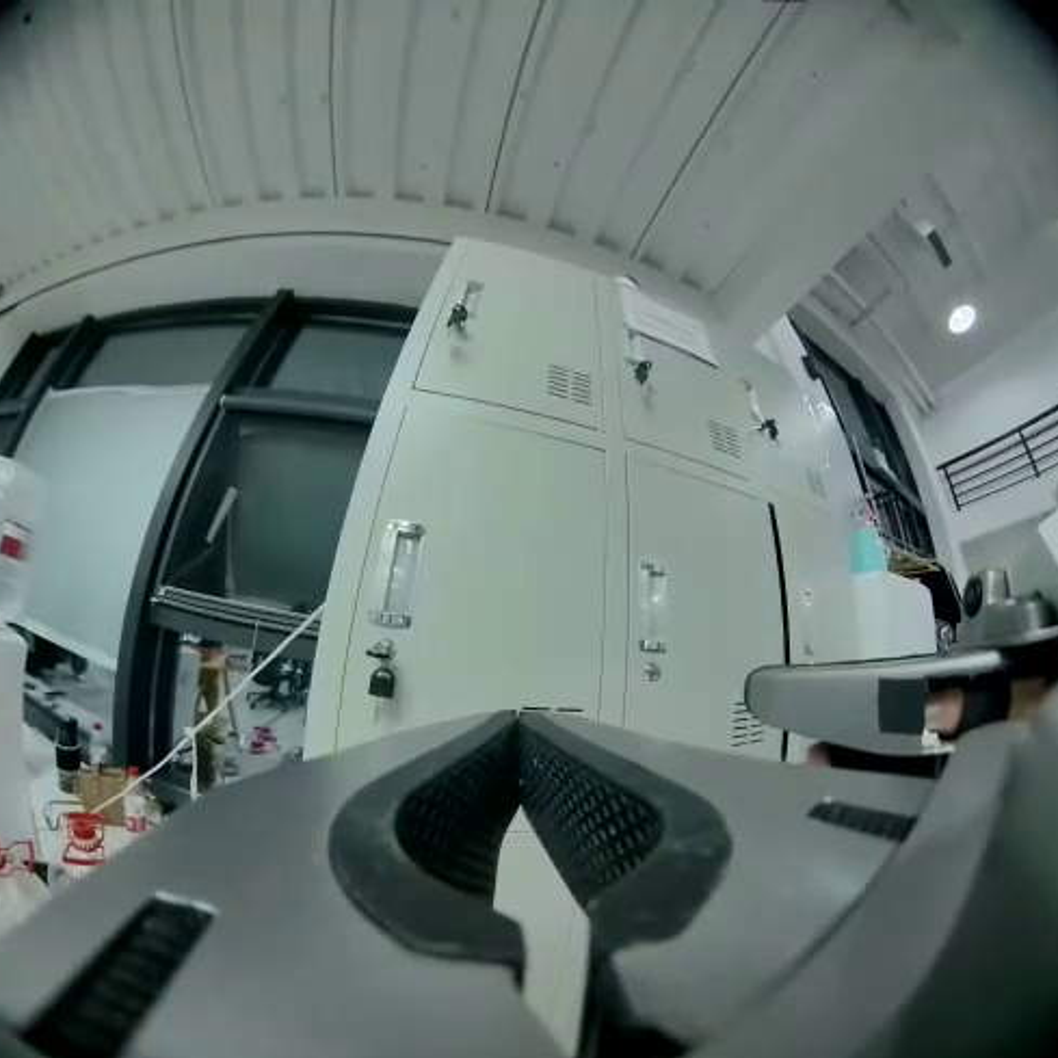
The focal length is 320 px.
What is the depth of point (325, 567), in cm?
106.9
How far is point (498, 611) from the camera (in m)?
0.349
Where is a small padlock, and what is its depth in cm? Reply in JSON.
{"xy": [381, 682], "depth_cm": 29.1}
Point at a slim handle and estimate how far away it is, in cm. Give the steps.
Position in the image: (401, 544)
Edge pixels: (389, 627), (403, 519)
Apparent size = sqrt((403 - 389)**2 + (627 - 519)**2) = 109 px
Physical size ~ 11.7 cm
Distance = focal length * physical size / apparent size = 320 * 11.7 / 109 = 34.3 cm
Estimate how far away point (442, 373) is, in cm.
40.8
